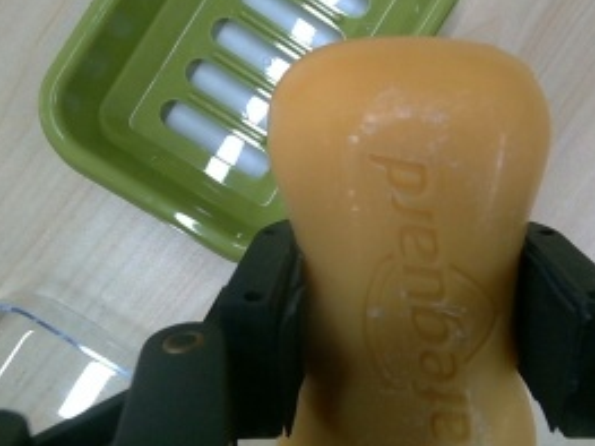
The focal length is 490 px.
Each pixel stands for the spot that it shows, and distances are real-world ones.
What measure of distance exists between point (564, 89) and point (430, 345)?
0.521 ft

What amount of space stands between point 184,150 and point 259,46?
47mm

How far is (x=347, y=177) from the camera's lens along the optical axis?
0.253 ft

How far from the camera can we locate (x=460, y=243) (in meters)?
0.08

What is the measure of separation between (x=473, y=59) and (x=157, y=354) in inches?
2.60

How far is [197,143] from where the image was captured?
7.26 inches

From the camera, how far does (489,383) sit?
7.9cm

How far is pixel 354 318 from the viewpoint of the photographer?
0.08m

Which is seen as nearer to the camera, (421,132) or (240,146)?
(421,132)

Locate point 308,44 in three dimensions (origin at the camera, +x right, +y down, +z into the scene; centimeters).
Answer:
(0.5, -6.6, 18.2)

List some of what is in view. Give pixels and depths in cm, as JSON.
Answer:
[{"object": "dish", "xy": [107, 80], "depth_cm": 16.9}]

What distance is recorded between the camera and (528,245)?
85 mm

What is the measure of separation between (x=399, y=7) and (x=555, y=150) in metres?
0.09

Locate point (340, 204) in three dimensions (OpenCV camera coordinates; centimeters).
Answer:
(0.7, -0.3, 7.9)

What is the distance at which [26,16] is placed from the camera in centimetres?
18.8

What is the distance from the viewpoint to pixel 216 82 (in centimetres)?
18.3

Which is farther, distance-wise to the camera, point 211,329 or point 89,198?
point 89,198

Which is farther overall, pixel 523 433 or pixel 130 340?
pixel 130 340
